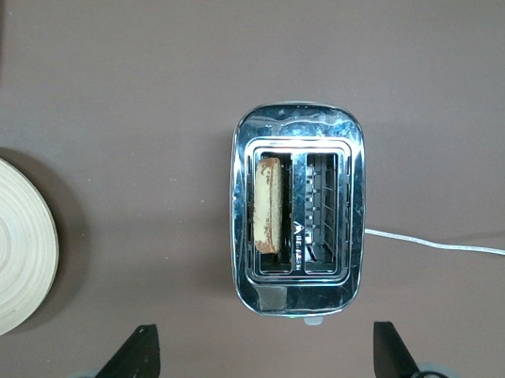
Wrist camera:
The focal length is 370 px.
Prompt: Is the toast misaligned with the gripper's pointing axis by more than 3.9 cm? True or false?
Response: False.

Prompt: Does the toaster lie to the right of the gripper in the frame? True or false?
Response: True.

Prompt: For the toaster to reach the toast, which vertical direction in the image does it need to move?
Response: Down.

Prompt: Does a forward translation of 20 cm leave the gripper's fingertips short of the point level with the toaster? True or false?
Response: True.

